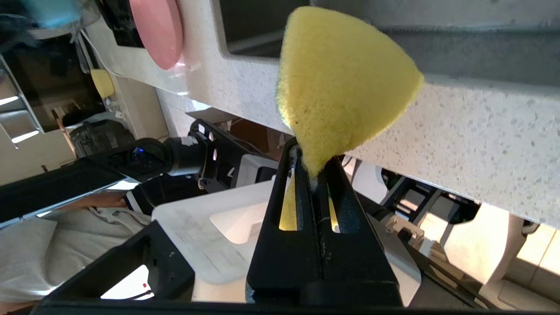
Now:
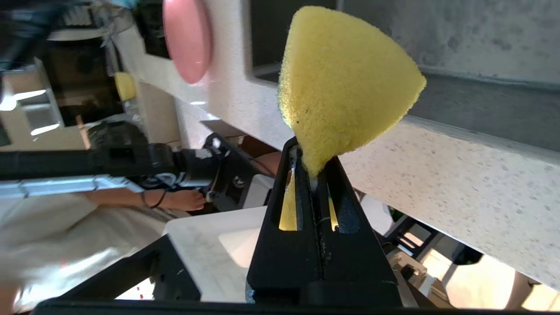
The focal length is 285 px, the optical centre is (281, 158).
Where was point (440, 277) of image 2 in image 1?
[438, 239]
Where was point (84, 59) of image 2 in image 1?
[55, 59]
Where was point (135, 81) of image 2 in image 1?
[112, 77]
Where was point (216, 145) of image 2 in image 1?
[202, 131]
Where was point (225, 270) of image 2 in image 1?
[218, 247]
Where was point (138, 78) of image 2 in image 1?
[115, 73]
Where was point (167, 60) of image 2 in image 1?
[141, 49]
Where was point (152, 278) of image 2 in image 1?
[145, 265]
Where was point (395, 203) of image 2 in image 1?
[383, 162]
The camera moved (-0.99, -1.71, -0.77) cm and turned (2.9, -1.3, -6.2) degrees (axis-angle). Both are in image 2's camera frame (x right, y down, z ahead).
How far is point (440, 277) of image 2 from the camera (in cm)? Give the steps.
Same point in image 1: (438, 239)
Lens distortion: small
With the camera's turn undone = (438, 239) rotated by (-2.9, 1.3, 6.2) degrees = (439, 273)
Disparity in y = 273 - 277 = -4 px, too small to triangulate
Depth: about 108.2 cm
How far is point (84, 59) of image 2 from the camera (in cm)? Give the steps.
Same point in image 1: (55, 59)
Lens distortion: small
With the camera's turn undone = (55, 59) rotated by (-2.9, 1.3, 6.2) degrees = (80, 54)
Disparity in y = 54 - 59 = -5 px, too small to triangulate
Depth: about 115.8 cm
